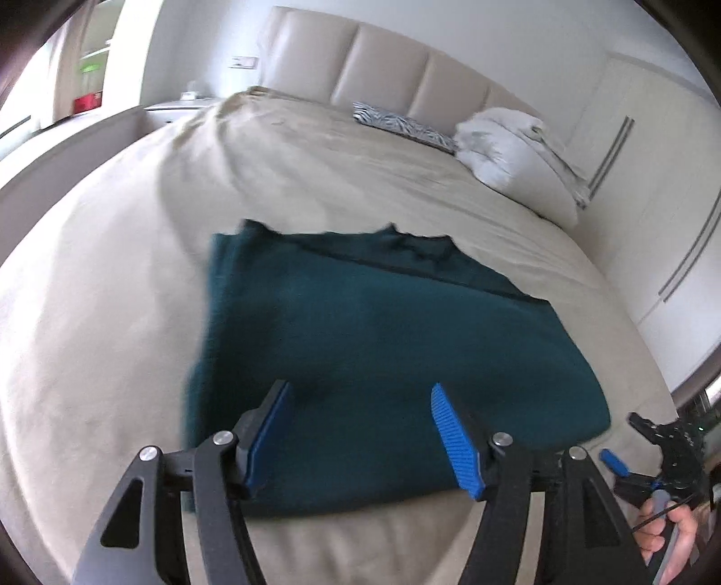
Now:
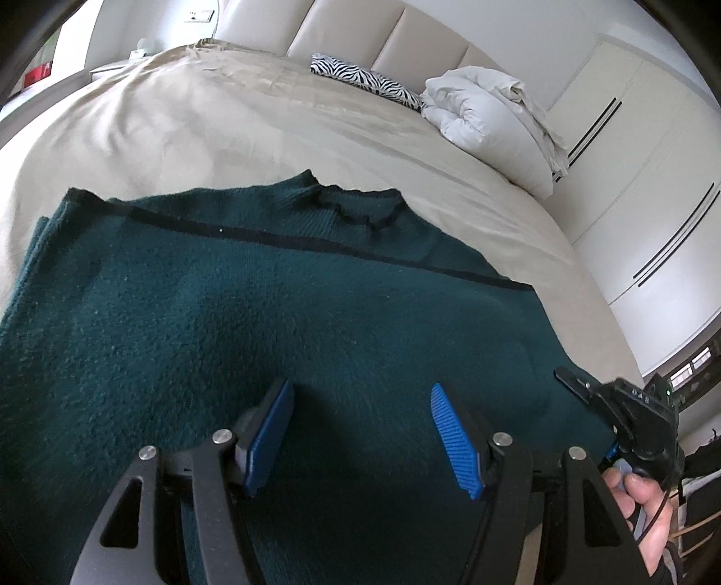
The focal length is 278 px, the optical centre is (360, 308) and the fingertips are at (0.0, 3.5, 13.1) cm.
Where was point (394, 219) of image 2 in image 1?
[448, 256]
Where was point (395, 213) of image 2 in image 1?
[448, 251]
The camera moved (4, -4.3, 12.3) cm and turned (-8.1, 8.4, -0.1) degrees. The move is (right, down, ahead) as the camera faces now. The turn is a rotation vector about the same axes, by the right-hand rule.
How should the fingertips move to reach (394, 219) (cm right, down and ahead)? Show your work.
Match in image 1: (448, 256)
Lens distortion: too large to triangulate
Depth by eye ≈ 24.8 cm
Right of the camera ≈ 3.1 cm
Down from the camera ≈ -8.3 cm
From the fingertips = (right, down, depth) - fingertips = (3.1, -8.3, 24.8) - (0.0, 3.5, 13.1) = (3.1, -11.8, 11.7) cm
Would closing now pinch that exact spot? no
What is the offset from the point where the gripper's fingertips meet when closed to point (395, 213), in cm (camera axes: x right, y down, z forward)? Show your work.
Match in image 1: (448, 251)
Lens distortion: too large to triangulate
Depth by eye ≈ 25.1 cm
Right of the camera ≈ 3.3 cm
Down from the camera ≈ -9.1 cm
From the fingertips = (right, down, depth) - fingertips = (3.3, -9.1, 25.1) - (0.0, 3.5, 13.1) = (3.3, -12.6, 12.0) cm
Would closing now pinch that exact spot? no
